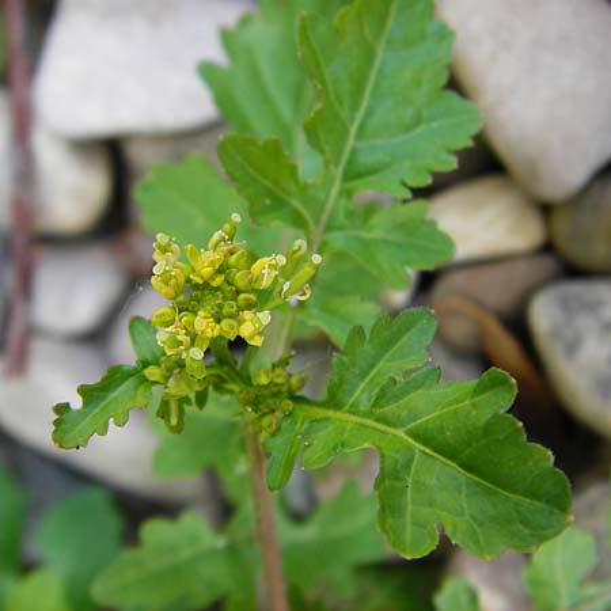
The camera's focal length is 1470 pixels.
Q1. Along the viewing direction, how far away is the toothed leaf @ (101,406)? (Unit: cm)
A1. It's about 15.2 centimetres away.

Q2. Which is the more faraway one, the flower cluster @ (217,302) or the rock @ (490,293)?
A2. It's the rock.

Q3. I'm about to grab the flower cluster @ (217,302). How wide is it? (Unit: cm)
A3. Just about 1.5 centimetres.

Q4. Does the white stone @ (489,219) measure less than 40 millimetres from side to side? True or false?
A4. True

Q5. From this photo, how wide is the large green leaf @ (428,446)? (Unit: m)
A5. Around 0.019 metres across.

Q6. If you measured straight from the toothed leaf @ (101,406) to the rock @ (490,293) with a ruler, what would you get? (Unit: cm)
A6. It's about 10.5 centimetres.

